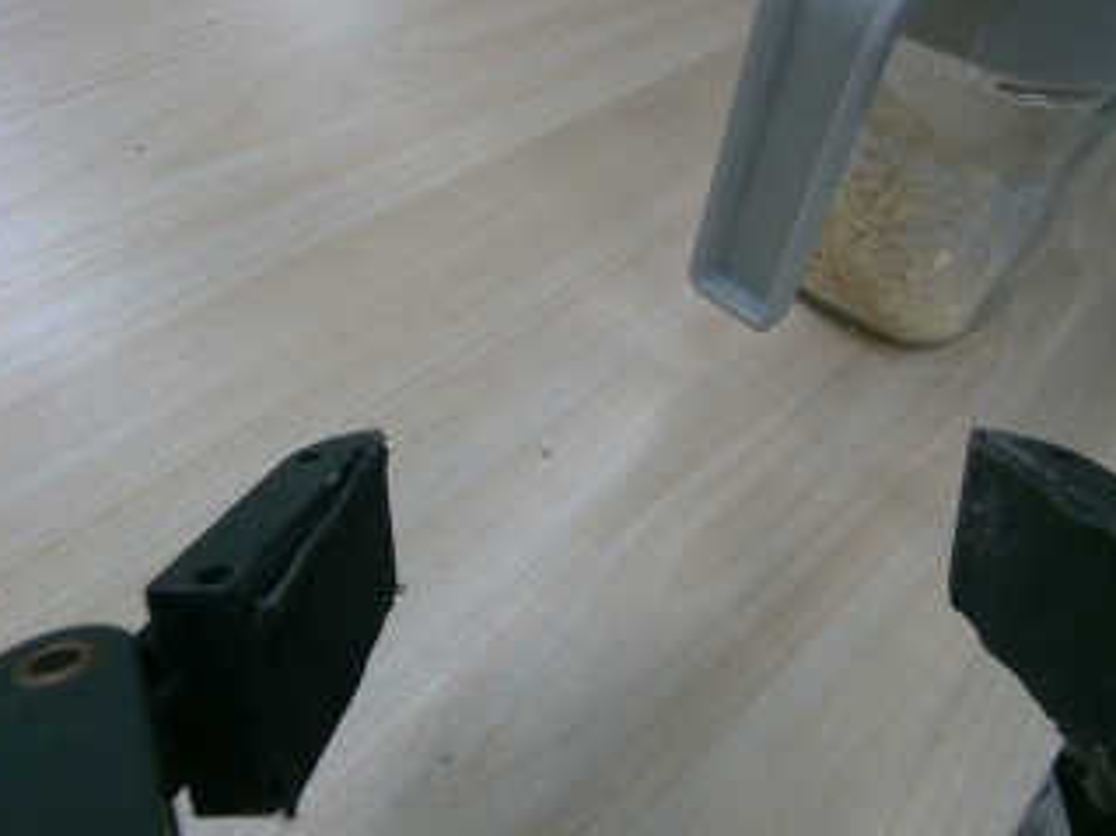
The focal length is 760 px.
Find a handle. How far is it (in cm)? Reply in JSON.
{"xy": [820, 36], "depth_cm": 11.7}
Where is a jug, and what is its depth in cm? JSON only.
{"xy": [886, 180], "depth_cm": 15.4}
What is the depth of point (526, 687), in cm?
12.9
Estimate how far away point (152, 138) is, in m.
0.21
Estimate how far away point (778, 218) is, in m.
0.14
